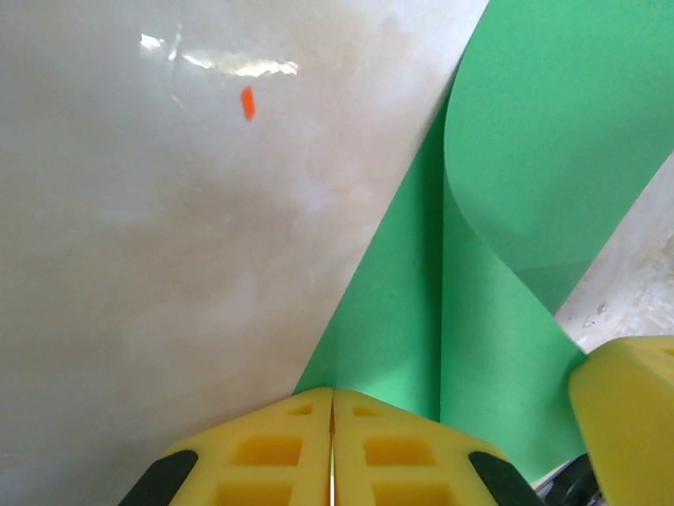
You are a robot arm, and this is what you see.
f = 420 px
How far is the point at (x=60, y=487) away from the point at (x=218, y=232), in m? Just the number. 0.048
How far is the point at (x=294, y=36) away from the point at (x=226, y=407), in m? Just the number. 0.063
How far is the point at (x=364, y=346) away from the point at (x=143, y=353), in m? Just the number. 0.046
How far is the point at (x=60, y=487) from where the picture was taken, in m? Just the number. 0.065
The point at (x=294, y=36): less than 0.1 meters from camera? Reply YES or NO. YES
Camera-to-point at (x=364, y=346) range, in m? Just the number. 0.090
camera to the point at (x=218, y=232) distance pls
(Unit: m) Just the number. 0.061
